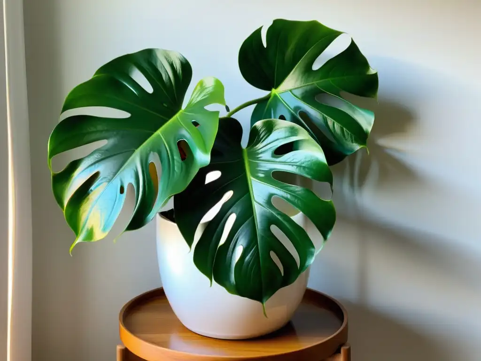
Operator: From the camera, how far is the monstera plant? Report lengths in cm. Format: JSON
Robot: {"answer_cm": 95.4}
Operator: What is the direct line distance between the monstera plant at [219, 149] and the green stem at [247, 105]? Report lengths in cm. Format: JSON
Robot: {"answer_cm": 17.0}
Operator: How far is the leaf midrib at [253, 209] located from the green monstera leaf at [132, 140]? Report lengths in cm. Format: JSON
Robot: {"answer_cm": 19.4}
Operator: Check which of the green stem and the white ceramic pot is farther from the camera. Format: JSON
Robot: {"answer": "green stem"}
Operator: Tell me the distance from the viewpoint to the green monstera leaf at [132, 140]. Report lengths in cm. Format: JSON
Robot: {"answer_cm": 92.4}
Operator: Checking: how far is the spot at pixel [461, 33] from the white ceramic pot at [216, 298]? Report lengths in cm. Format: JSON
Robot: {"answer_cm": 63.6}
Operator: For my depth test, please say which of the leaf midrib at [253, 209] and the spot at pixel [343, 116] is the farther object. Format: JSON
Robot: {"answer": "spot at pixel [343, 116]"}
Operator: which is nearer, the spot at pixel [72, 178] or the spot at pixel [179, 13]
Format: JSON
Robot: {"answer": "spot at pixel [72, 178]"}
